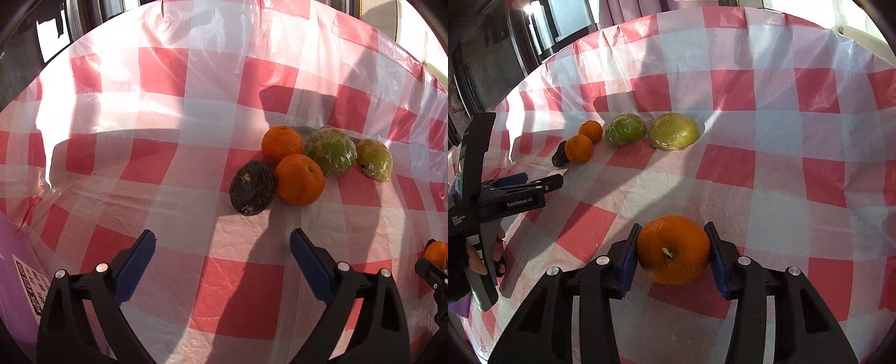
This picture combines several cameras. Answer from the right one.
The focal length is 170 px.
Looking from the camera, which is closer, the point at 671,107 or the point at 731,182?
the point at 731,182

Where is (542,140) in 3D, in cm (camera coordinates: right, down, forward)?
(-29.7, -10.3, 29.8)

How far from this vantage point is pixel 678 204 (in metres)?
0.149

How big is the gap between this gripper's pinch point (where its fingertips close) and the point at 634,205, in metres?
0.048

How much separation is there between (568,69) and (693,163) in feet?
0.866

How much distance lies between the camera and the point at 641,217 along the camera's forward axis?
14.6 centimetres

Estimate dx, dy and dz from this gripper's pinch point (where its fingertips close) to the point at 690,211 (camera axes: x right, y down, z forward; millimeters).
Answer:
(14, -15, 13)

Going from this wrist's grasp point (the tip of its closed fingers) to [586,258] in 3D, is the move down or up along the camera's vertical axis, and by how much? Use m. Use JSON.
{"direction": "down", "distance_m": 0.027}

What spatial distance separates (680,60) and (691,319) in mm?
258

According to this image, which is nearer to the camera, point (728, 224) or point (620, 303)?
point (620, 303)

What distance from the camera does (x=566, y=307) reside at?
0.169 feet

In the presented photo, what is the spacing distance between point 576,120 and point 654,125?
0.603ft

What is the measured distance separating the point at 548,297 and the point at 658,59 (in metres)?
0.250

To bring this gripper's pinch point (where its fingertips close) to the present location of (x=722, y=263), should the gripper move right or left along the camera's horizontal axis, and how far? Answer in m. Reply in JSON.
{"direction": "right", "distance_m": 0.023}

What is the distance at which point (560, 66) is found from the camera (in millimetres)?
198

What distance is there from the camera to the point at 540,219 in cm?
16.7

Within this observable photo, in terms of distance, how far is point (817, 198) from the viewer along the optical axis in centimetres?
12.3

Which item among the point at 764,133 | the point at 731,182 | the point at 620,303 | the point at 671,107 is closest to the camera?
the point at 620,303

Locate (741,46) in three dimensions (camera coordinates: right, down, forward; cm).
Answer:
(7.8, -15.7, 13.6)

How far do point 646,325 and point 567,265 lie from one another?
89 millimetres

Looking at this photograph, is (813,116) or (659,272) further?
(813,116)

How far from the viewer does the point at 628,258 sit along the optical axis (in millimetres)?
82

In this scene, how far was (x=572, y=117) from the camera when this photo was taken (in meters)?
0.272

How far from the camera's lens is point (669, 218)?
0.321ft

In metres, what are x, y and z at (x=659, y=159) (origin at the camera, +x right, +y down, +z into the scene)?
(-0.015, -0.030, 0.191)

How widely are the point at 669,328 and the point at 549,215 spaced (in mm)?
178

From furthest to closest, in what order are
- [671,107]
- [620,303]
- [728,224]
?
[671,107] > [728,224] > [620,303]
